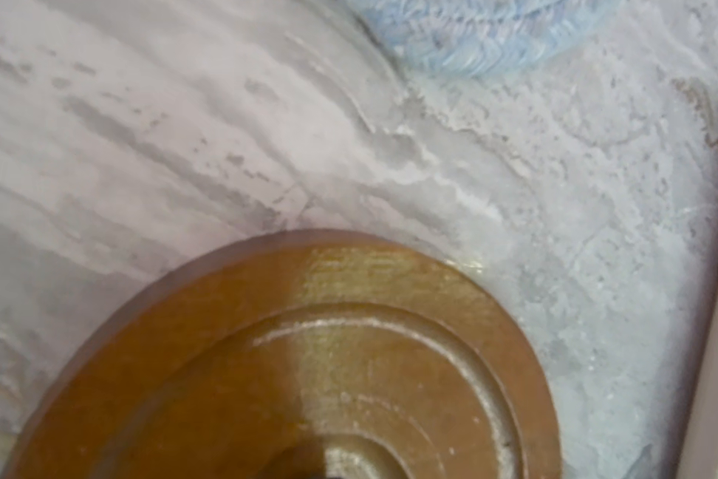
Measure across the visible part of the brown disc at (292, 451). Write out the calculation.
Actual size ≈ 10.3 cm
Endpoints: (13, 451), (558, 451)
Size in the image = 558 - 13 = 545 px
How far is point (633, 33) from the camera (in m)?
0.12
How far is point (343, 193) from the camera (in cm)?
9.6
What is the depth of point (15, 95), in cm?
7.7
